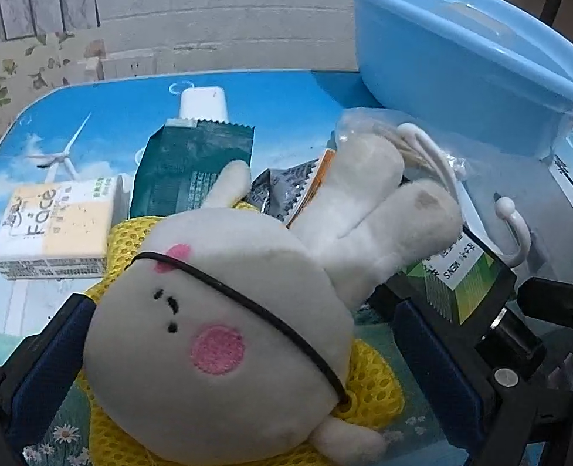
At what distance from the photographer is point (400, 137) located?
0.542ft

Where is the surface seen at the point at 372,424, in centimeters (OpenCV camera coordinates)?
(2.3, 5.0, 8.3)

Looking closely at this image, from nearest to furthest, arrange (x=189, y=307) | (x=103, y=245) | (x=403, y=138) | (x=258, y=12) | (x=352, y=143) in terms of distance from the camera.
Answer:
(x=189, y=307), (x=352, y=143), (x=103, y=245), (x=403, y=138), (x=258, y=12)

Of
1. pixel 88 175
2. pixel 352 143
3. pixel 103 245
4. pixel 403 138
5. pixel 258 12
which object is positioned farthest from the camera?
pixel 258 12

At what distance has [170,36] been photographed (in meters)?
0.610

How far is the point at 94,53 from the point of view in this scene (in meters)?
0.589

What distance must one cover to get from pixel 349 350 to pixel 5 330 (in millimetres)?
143

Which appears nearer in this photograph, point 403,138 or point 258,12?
point 403,138

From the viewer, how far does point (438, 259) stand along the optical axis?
0.148m

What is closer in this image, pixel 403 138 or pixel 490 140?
pixel 403 138

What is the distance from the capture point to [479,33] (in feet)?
0.612

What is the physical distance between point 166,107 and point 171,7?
0.491 metres

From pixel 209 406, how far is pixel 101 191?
11.5 centimetres

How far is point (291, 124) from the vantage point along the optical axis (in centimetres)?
23.2

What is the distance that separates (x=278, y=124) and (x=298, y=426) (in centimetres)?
19.3

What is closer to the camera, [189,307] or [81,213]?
[189,307]

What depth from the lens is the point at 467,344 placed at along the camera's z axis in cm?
8.2

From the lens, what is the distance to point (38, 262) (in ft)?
0.419

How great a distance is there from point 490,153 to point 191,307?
7.77 inches

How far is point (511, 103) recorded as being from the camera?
16.6 centimetres

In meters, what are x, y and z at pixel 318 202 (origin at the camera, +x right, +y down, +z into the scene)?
(0.009, -0.009, 0.101)

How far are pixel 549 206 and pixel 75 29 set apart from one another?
0.772 metres

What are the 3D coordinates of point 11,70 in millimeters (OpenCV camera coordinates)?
(-585, -337, 545)
